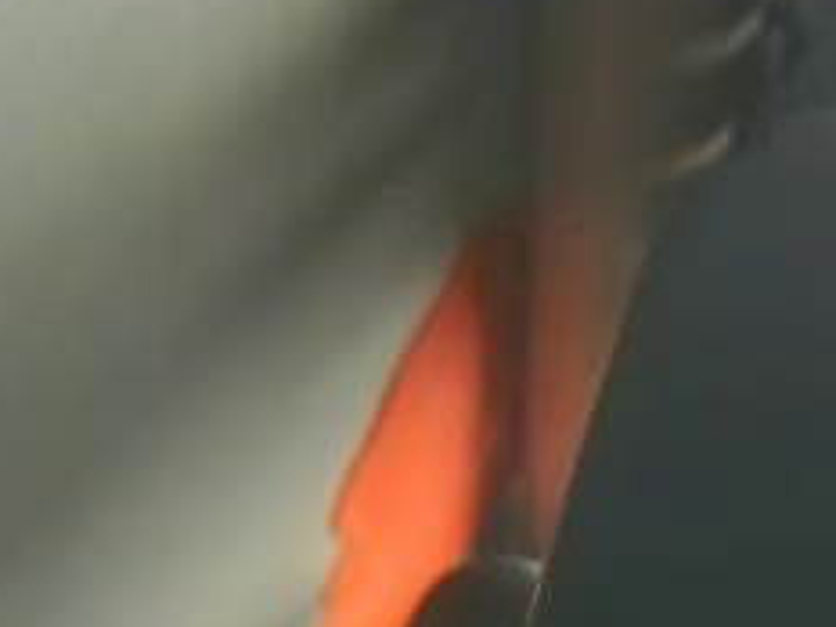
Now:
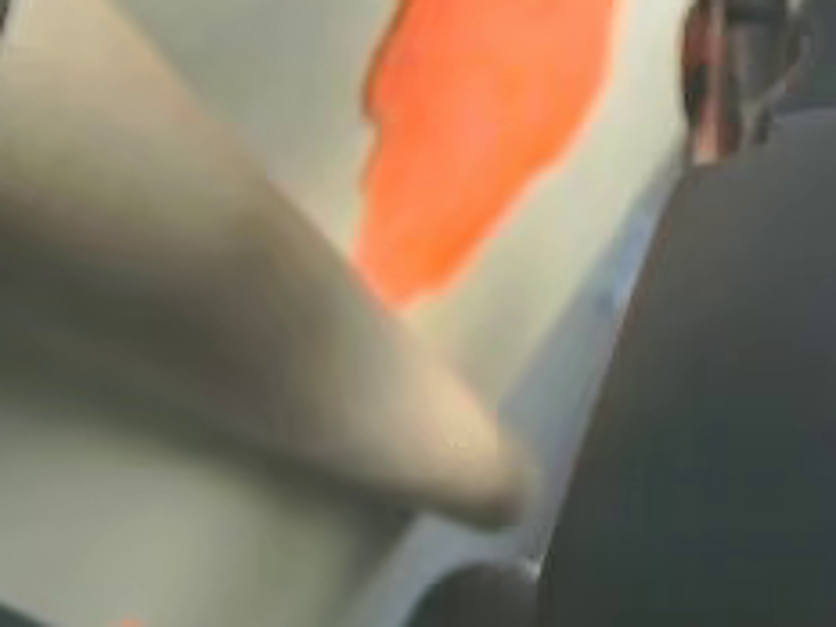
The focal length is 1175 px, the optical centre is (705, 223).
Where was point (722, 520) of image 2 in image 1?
on the gripper
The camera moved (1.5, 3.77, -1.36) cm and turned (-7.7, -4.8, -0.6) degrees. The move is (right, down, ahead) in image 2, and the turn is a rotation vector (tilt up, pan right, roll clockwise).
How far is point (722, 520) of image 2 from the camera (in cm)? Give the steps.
Match in image 1: it moves with the camera, so can't triangulate
Depth by eye ≈ 6.1 cm
